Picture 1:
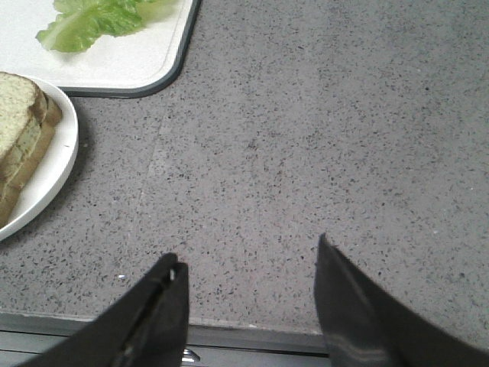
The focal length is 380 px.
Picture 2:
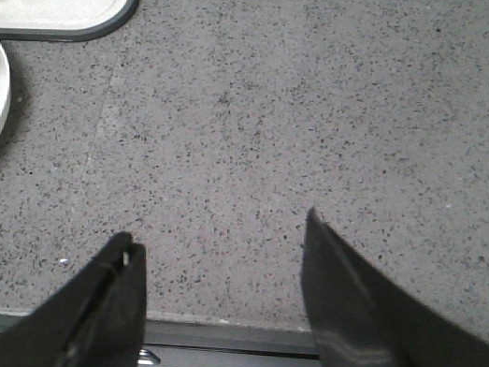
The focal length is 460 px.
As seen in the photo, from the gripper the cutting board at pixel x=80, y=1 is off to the left.
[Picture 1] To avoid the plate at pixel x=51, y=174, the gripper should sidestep right.
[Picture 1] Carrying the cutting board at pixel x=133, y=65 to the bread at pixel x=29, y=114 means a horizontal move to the left in the frame.
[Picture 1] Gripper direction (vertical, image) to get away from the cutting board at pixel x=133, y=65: down.
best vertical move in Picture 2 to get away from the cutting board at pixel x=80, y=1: down
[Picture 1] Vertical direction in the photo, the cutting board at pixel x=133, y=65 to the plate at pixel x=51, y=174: down.
